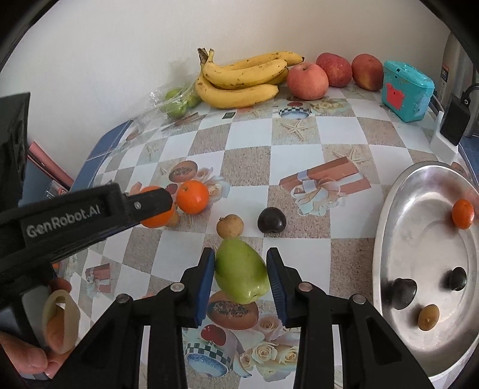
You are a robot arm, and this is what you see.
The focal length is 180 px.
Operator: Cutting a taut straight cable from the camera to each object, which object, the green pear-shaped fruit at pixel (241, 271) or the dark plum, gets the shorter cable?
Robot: The green pear-shaped fruit.
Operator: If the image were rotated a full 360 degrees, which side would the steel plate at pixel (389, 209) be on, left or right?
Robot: Right.
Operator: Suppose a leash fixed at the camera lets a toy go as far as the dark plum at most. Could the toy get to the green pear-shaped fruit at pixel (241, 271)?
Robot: Yes.
